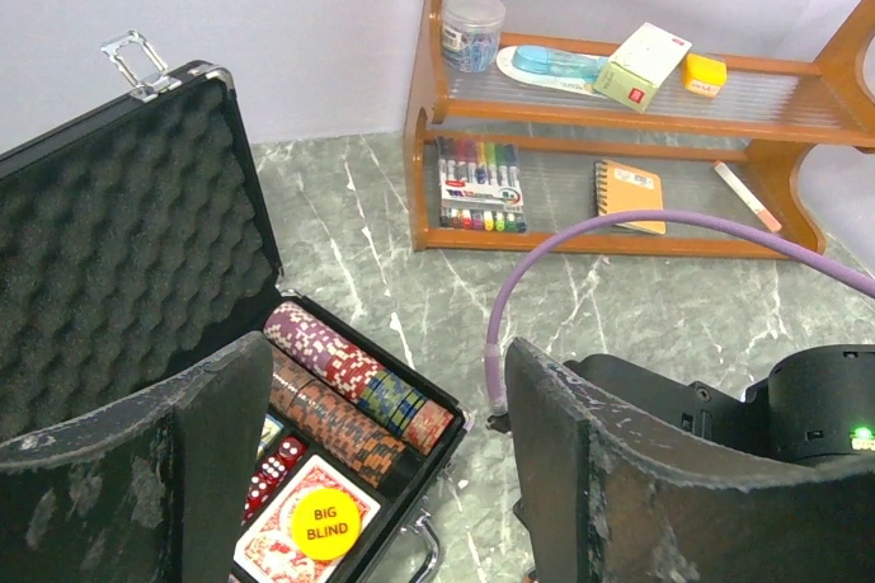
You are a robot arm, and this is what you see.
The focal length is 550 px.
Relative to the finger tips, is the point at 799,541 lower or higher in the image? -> lower
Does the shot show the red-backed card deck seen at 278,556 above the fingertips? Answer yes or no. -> no
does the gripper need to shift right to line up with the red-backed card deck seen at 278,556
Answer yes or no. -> no
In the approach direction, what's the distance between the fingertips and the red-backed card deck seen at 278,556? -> around 0.9 cm
